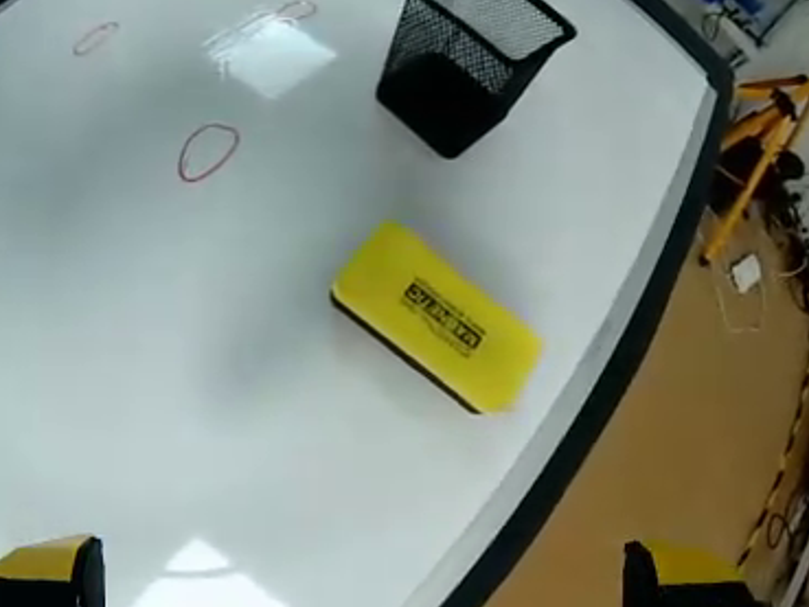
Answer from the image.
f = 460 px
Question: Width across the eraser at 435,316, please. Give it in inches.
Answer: 2.1 inches

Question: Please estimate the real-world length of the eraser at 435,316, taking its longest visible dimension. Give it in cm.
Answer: 11.1 centimetres

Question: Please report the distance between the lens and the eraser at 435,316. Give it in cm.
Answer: 22.8 centimetres

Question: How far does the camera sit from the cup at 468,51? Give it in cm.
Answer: 19.1 centimetres

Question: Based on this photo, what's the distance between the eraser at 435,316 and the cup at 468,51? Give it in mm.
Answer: 137 millimetres

